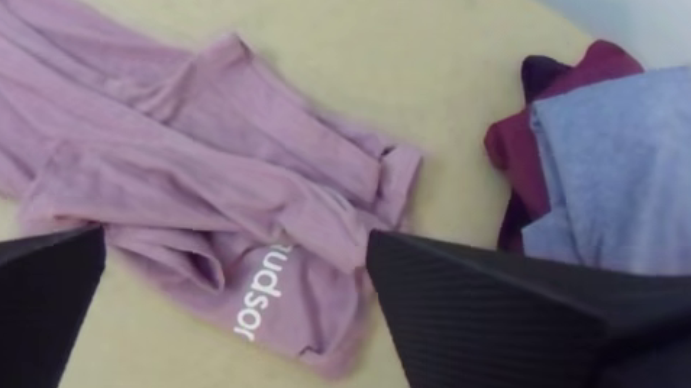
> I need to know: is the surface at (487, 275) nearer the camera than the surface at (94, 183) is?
yes
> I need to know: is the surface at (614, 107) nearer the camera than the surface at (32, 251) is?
no
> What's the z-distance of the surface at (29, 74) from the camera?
28.0 centimetres
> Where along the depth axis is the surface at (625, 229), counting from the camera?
26.7 centimetres
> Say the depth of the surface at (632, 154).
27.2 centimetres
